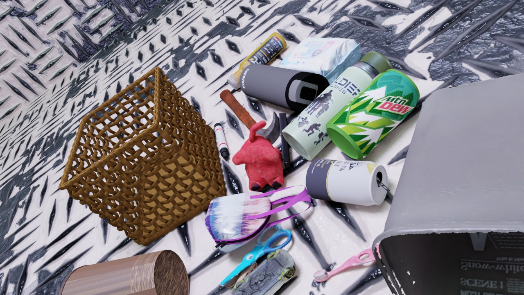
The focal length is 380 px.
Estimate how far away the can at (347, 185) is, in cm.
56.9
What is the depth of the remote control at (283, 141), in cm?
74.5
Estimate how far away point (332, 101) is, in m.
0.65
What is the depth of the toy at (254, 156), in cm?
69.1
